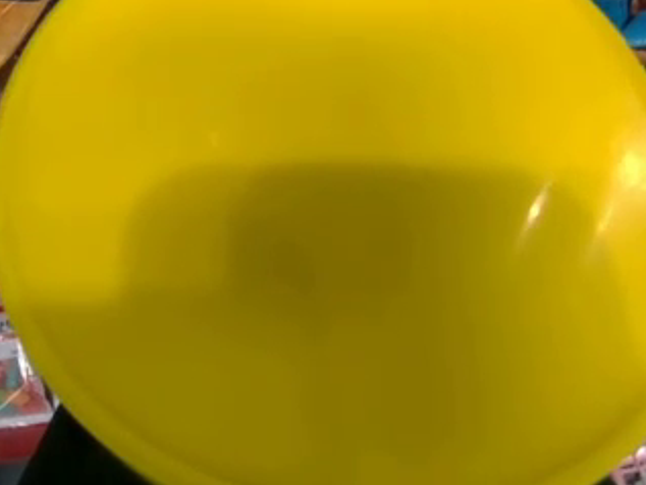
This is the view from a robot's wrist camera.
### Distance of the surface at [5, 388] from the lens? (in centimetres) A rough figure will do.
The camera is 65 cm from the surface at [5, 388].

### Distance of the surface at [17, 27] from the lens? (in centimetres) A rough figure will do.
The camera is 25 cm from the surface at [17, 27].

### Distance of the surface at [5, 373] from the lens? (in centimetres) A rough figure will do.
The camera is 66 cm from the surface at [5, 373].

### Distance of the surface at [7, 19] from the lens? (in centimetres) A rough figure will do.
The camera is 24 cm from the surface at [7, 19].

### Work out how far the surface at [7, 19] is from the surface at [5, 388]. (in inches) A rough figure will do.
Just about 20 in.

